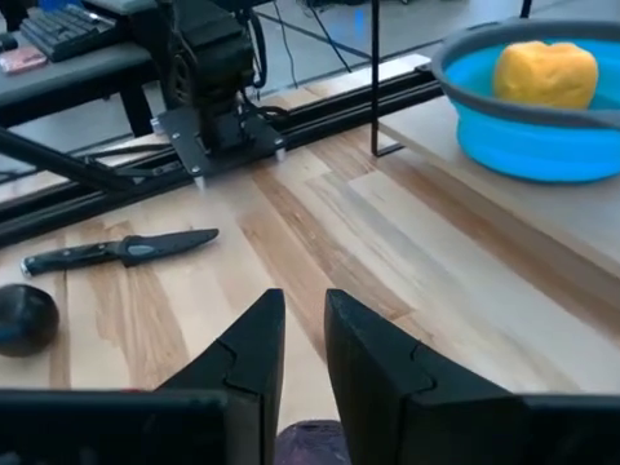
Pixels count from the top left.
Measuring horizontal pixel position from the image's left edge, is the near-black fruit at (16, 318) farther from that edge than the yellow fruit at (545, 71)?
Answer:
No.
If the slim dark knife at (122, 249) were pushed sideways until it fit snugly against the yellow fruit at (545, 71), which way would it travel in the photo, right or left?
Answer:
Right.
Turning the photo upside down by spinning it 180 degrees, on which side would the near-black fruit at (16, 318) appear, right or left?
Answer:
Right.
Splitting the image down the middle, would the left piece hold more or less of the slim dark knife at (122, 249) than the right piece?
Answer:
More.
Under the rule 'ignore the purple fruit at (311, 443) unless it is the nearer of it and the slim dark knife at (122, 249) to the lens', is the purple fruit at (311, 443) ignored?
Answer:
No.
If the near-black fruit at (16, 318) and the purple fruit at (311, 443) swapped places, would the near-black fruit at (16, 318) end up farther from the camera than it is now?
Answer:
No.
